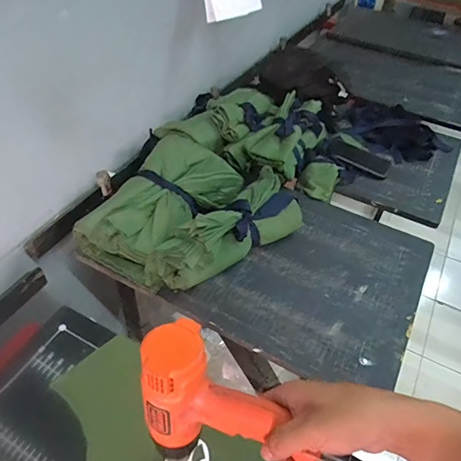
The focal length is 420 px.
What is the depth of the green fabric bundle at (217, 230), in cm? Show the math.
Edges: (148, 284), (284, 189)
Actual size across the view ≈ 30.5 cm
Size in the image = sqrt((284 - 148)^2 + (284 - 189)^2) = 166 px
Distance from the camera = focal length * actual size / size in the image = 420 * 30.5 / 166 = 77.2 cm
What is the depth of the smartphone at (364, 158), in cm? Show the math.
Edges: (330, 145), (388, 170)
Actual size across the view ≈ 15.8 cm
Size in the image = sqrt((388 - 330)^2 + (170 - 145)^2) = 63 px
Distance from the camera = focal length * actual size / size in the image = 420 * 15.8 / 63 = 105.3 cm
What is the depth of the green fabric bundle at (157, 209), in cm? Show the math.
Edges: (213, 153), (102, 264)
Actual size across the view ≈ 30.3 cm
Size in the image = sqrt((213 - 102)^2 + (264 - 153)^2) = 157 px
Distance from the camera = focal length * actual size / size in the image = 420 * 30.3 / 157 = 81.1 cm
